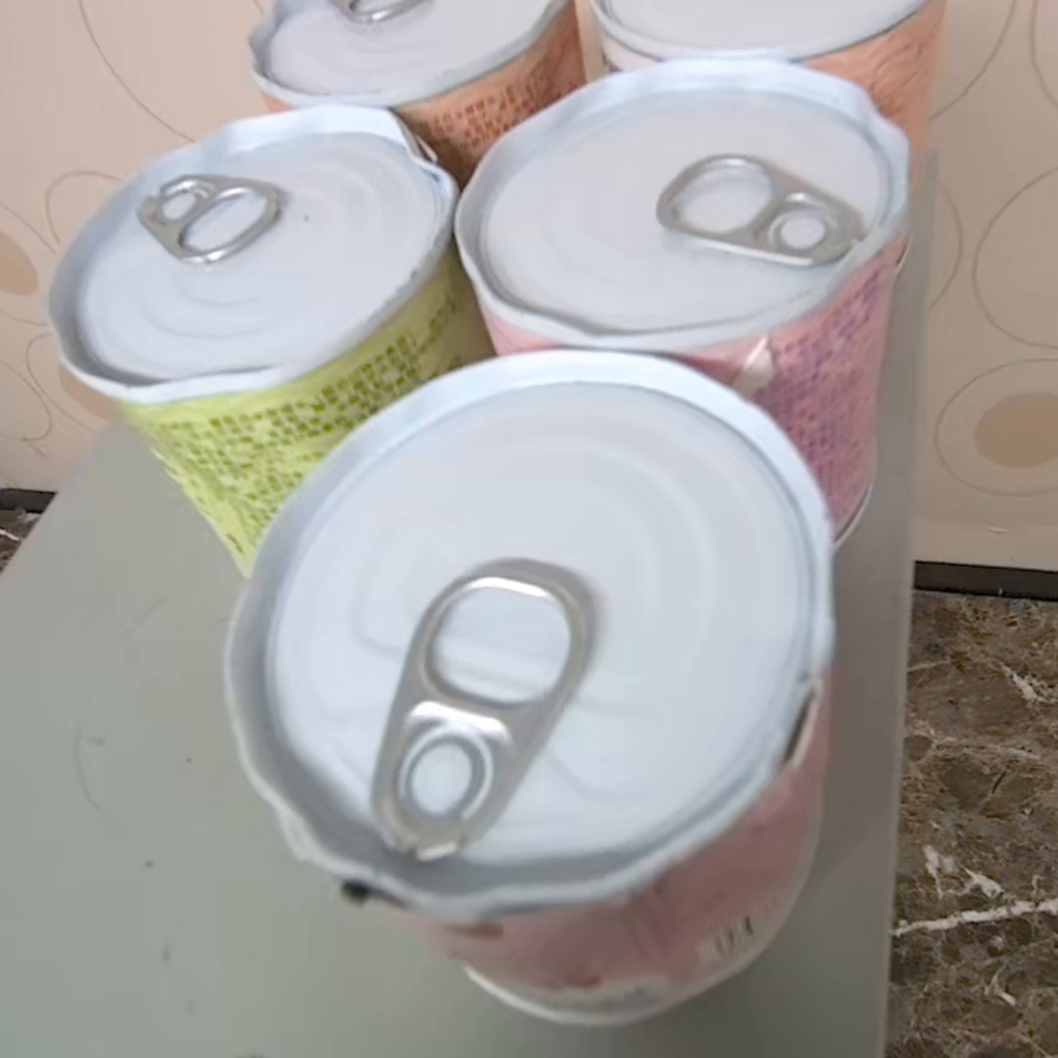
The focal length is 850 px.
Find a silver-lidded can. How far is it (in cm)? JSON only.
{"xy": [686, 220], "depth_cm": 13.7}
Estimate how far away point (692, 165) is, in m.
0.143
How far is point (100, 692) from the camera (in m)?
0.183
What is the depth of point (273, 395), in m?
0.136
